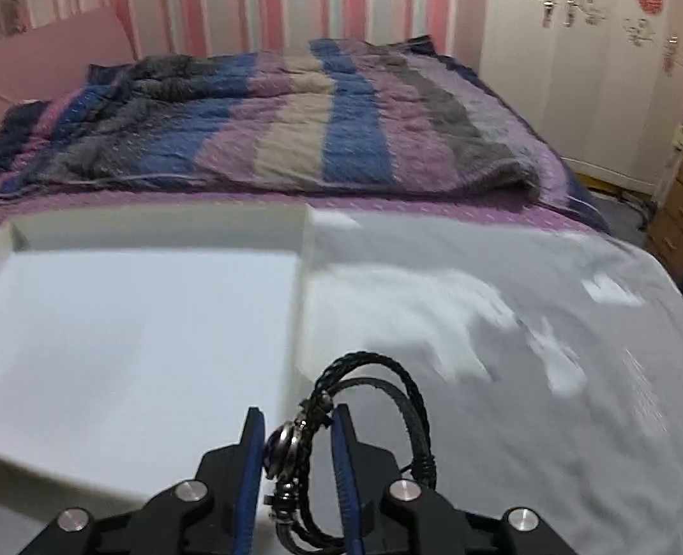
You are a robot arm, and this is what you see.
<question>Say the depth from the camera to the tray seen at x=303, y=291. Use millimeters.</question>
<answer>It's roughly 286 mm from the lens.</answer>
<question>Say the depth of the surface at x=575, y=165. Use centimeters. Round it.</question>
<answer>That's 215 cm.</answer>
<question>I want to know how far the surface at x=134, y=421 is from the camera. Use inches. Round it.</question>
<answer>The surface at x=134, y=421 sits about 8 in away.</answer>
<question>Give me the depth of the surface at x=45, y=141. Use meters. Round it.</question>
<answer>Maybe 1.12 m.</answer>
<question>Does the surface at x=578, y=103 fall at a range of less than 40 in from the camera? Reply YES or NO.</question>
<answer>NO</answer>
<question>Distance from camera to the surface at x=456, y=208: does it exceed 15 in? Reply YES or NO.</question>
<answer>YES</answer>
